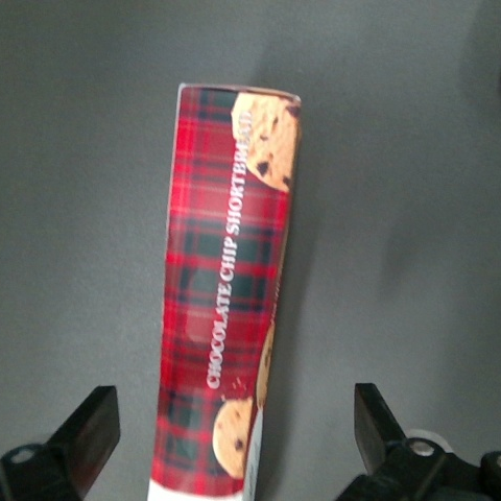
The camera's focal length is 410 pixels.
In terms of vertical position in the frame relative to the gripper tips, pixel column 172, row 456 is further down.
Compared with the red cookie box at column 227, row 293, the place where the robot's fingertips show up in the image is lower.
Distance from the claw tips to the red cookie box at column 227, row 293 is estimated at 47 mm.
